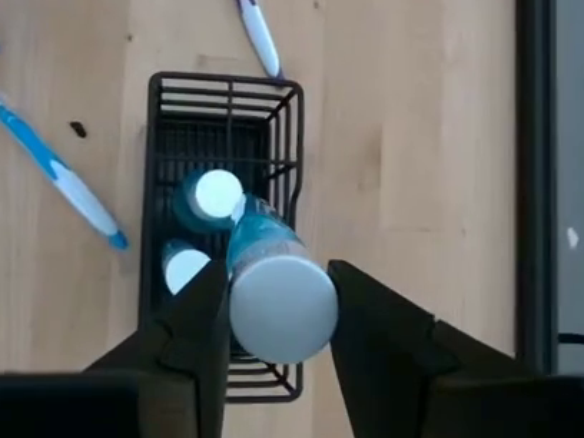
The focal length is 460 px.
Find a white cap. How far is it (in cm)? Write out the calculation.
Position in the image: (281, 295)
Edge pixels: (283, 255), (283, 362)
Span in the image = 362 - 255 = 107 px
Real span ≈ 2.1 cm
Distance from the camera = focal length · real span / span in the image = 460 · 2.1 / 107 = 9.0 cm
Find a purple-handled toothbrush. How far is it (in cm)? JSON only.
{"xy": [252, 17], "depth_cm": 32.3}
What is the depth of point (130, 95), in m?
0.312
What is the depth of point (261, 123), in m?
0.317
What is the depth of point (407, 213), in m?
0.340
